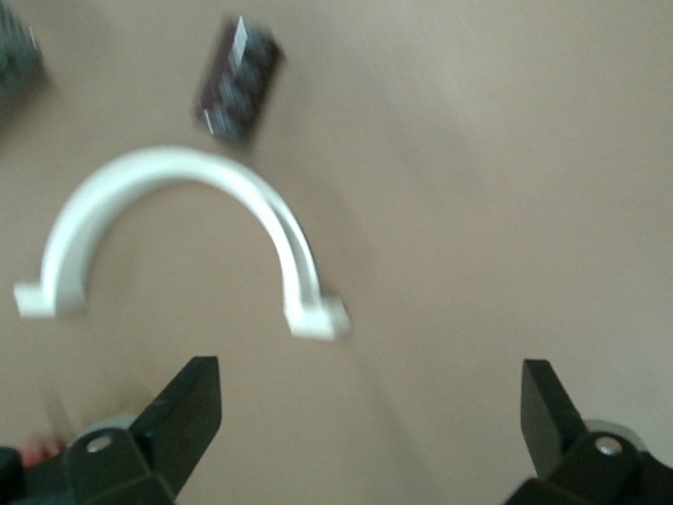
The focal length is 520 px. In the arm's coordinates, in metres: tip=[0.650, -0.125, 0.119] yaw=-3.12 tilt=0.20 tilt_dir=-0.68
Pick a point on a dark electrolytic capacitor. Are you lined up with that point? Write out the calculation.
Dark electrolytic capacitor: at (247, 60)
Where the gripper would land: (418, 312)
Gap right in the picture ≈ -0.090 m
Gap up in the picture ≈ 0.141 m
Picture right, in the arm's axes = (cos(yaw), sin(yaw)) = (cos(-3.12), sin(-3.12)) = (-1.000, -0.022)
Picture up, in the arm's axes = (-sin(yaw), cos(yaw)) = (0.022, -1.000)
Move = gap right · picture right + gap up · picture up = -0.090 · (-1.000, -0.022) + 0.141 · (0.022, -1.000) = (0.093, -0.139) m
New position = tip + move = (0.650, -0.125) + (0.093, -0.139) = (0.743, -0.264) m
Length of the move = √(0.093² + (-0.139)²) = 0.167 m
Lined up (within 0.02 m)? 0.167 ≥ 0.02, so no
